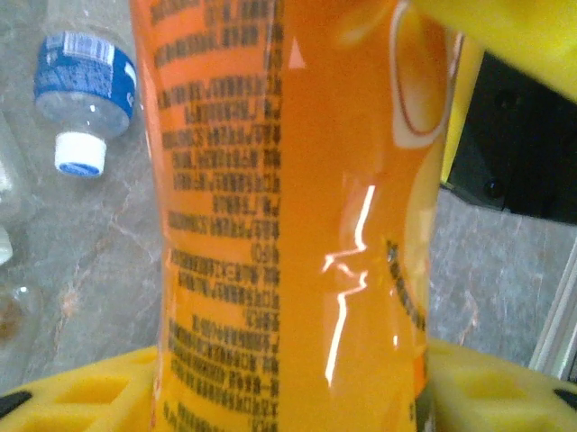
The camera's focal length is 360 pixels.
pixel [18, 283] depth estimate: 239 millimetres
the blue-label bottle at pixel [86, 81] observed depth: 230 millimetres
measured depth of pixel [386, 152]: 58 millimetres
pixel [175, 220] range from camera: 64 millimetres
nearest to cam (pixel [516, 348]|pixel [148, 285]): Pixel [148, 285]
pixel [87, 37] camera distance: 239 millimetres
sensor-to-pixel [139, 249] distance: 271 millimetres
